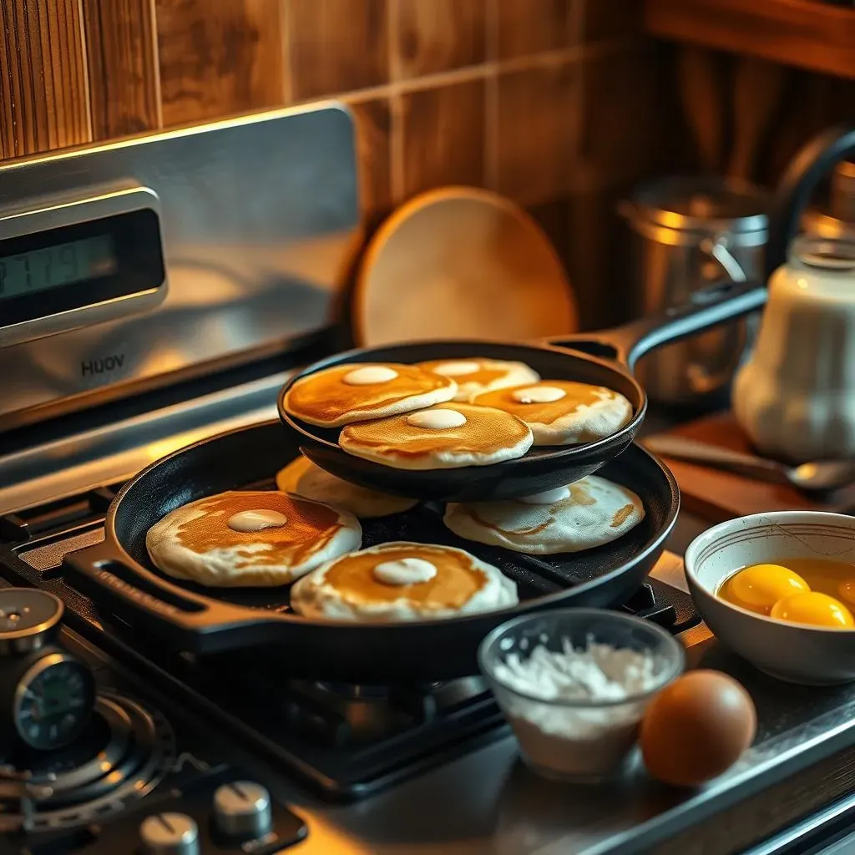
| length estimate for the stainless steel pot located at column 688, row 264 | 16.2cm |
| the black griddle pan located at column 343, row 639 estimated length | 28.8cm |
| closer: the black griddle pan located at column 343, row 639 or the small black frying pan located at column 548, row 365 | the black griddle pan |
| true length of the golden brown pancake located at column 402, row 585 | 11.1cm |
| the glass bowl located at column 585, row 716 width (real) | 8.9cm |
